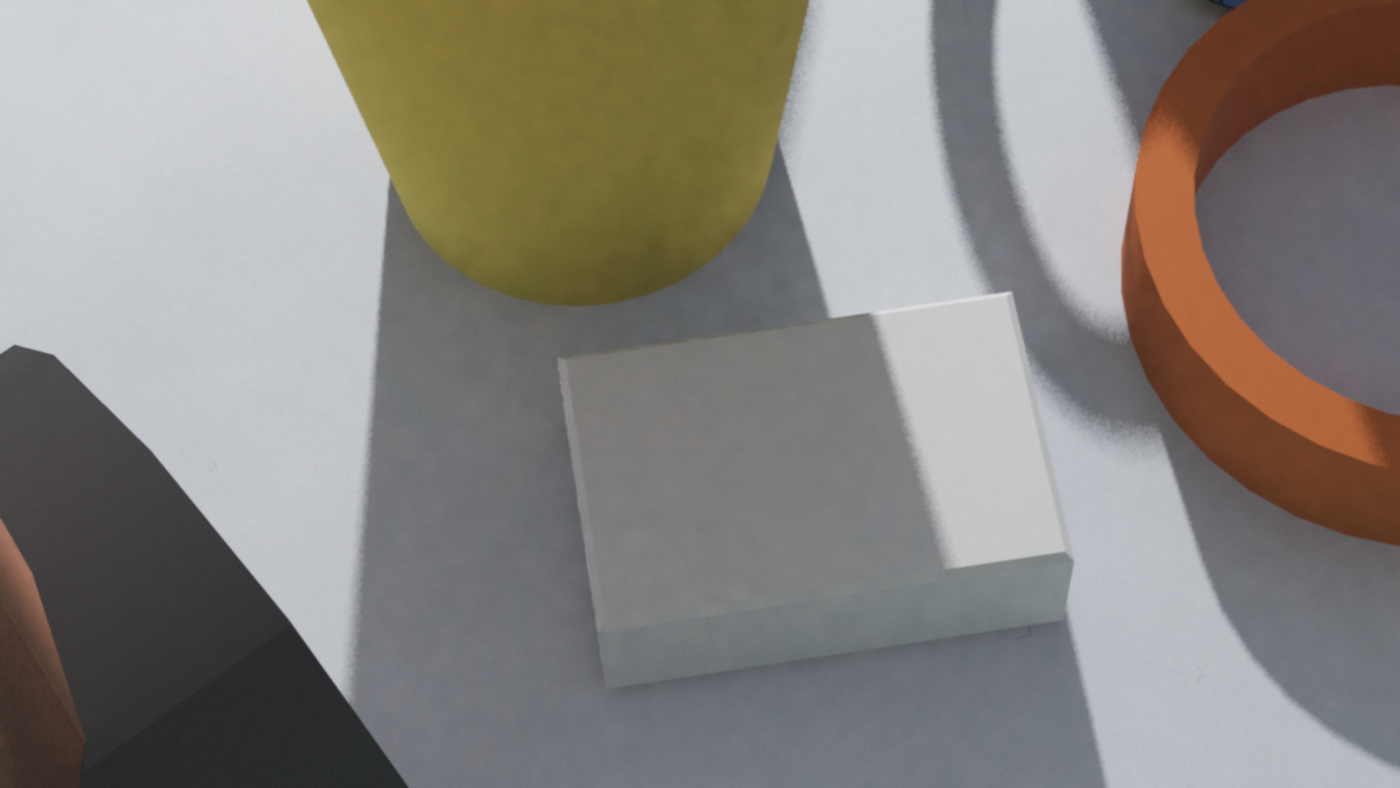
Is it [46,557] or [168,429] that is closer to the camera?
[46,557]

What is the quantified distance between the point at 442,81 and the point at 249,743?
18.6 centimetres

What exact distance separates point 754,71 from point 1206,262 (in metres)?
0.077

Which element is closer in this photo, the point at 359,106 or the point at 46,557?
the point at 46,557

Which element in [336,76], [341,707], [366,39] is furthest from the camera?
[336,76]

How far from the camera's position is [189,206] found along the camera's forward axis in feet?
1.686

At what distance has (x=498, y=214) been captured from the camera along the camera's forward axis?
0.473 meters

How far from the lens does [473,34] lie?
0.417 m

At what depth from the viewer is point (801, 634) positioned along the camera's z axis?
18.25 inches

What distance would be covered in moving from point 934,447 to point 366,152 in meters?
0.116

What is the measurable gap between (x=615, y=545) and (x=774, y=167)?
3.40 inches

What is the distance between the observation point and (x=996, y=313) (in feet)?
1.555

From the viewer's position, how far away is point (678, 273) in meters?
0.502

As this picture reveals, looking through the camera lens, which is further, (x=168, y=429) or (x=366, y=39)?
(x=168, y=429)

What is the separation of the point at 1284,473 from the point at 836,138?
3.76 inches

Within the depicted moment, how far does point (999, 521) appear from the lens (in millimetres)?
457

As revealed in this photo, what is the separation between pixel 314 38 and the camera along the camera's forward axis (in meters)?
0.529

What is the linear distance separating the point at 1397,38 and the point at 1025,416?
0.098m

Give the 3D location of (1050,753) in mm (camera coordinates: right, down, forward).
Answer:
(52, 53, 465)

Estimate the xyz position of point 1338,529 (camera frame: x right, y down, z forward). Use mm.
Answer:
(98, 21, 480)

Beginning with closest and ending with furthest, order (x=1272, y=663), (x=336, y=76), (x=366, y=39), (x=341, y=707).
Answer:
(x=341, y=707), (x=366, y=39), (x=1272, y=663), (x=336, y=76)

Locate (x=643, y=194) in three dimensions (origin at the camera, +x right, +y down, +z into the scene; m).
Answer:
(-0.008, -0.030, 0.468)

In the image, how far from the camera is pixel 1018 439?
1.521ft
